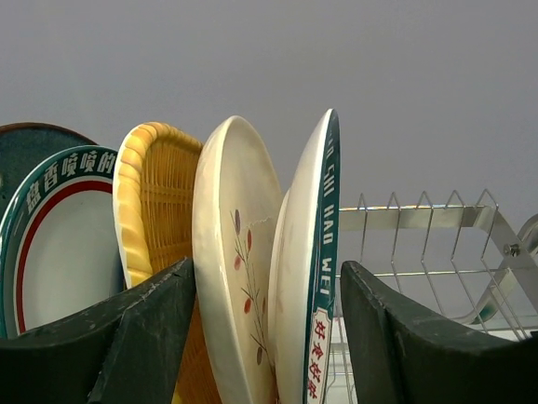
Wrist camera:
How far do the fingertips need to slide left or right to match up with the cream plate at pixel (306, 278)? Answer in a sentence. Answer: The left-right offset of the cream plate at pixel (306, 278) with respect to the end effector is 1.6 cm to the right.
